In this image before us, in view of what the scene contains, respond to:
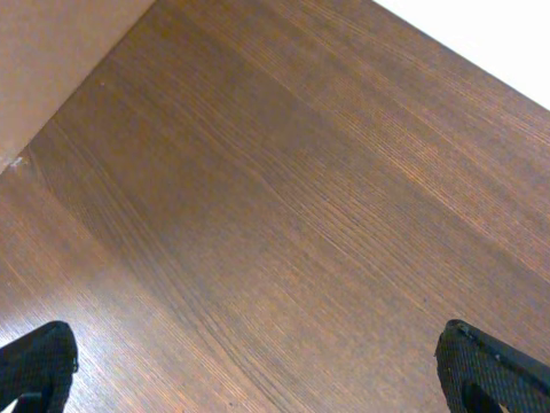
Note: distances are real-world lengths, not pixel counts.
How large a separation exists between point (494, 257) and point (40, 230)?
0.511 meters

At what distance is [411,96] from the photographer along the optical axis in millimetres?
420

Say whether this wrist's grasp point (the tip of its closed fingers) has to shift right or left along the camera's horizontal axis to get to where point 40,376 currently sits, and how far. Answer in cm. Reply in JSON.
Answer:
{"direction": "left", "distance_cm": 4.6}

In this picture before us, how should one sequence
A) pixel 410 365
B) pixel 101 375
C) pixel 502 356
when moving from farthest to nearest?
1. pixel 101 375
2. pixel 410 365
3. pixel 502 356

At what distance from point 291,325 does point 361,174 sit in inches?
6.97

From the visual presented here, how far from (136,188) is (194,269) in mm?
120

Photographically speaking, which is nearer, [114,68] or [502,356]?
[502,356]

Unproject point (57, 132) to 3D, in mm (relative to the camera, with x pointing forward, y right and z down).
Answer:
(465, -279, -95)

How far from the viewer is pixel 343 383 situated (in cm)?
37.2

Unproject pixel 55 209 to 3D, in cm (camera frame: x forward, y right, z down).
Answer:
(44.4, -26.9, 0.4)

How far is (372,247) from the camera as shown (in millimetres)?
394

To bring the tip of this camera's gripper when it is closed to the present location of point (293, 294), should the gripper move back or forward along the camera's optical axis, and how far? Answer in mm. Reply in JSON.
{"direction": "forward", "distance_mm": 299}

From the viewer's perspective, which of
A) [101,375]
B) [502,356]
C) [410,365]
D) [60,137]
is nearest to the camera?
[502,356]

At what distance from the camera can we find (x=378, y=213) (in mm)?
400

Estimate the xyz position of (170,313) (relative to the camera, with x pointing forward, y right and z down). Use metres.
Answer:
(0.405, -0.116, 0.118)

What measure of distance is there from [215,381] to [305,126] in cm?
29.4

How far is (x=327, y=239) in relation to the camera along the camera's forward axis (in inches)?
15.79

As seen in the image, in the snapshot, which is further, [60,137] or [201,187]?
[60,137]

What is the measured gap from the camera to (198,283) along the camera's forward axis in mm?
407

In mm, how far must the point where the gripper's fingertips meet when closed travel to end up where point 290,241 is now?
311

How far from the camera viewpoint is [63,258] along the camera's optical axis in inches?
16.97

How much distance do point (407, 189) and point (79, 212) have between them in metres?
0.380

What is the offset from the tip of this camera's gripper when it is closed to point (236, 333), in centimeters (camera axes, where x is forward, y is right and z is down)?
(29.7, -3.7, 10.0)

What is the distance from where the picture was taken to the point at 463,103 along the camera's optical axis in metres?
0.412

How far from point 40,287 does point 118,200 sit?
5.42 inches

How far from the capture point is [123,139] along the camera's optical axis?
0.452 metres

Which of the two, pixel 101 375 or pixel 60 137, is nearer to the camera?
pixel 101 375
